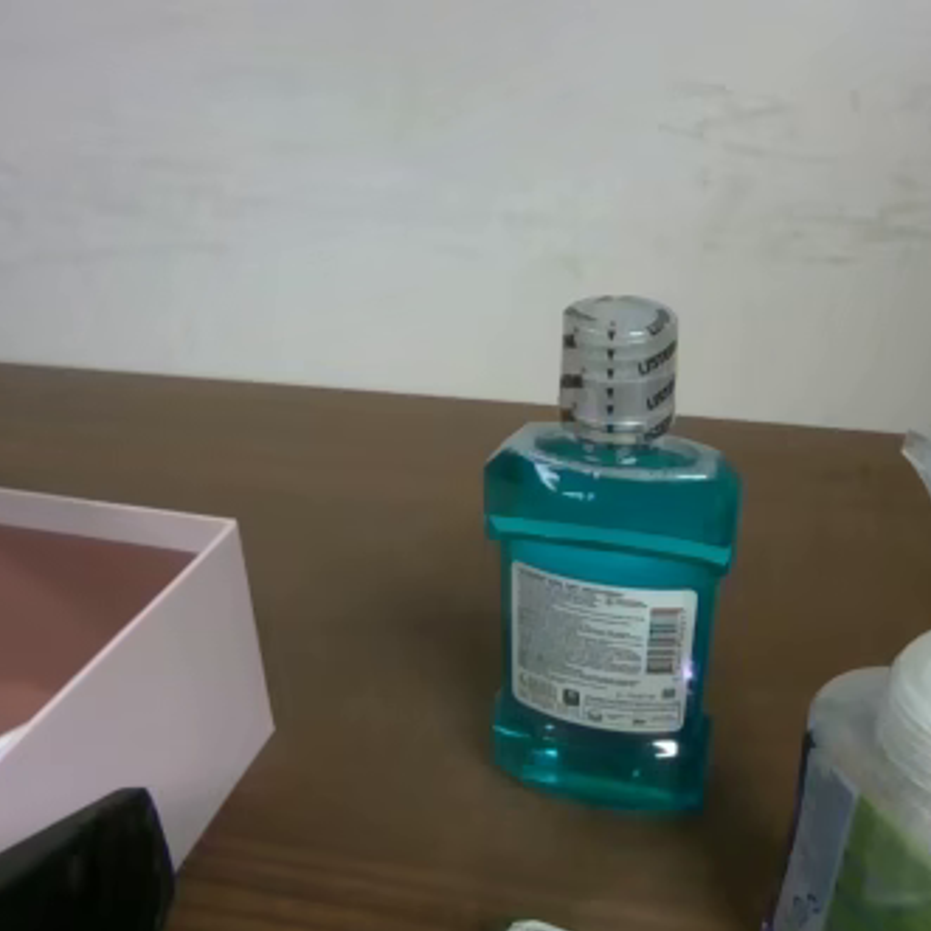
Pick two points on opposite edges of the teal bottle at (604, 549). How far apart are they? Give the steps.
Real span: about 7.1 cm
Opposite edges: (491, 535), (725, 565)
Span in pixels = sqrt((725 - 491)^2 + (565 - 535)^2) = 236 px
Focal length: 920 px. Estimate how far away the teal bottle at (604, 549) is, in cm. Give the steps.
Distance = focal length * real span / span in pixels = 920 * 7.1 / 236 = 27.7 cm
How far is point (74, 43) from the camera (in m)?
0.548
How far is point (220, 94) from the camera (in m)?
0.555
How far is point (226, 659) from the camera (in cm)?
30.2
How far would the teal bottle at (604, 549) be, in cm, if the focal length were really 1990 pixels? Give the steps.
Distance = focal length * real span / span in pixels = 1990 * 7.1 / 236 = 59.9 cm
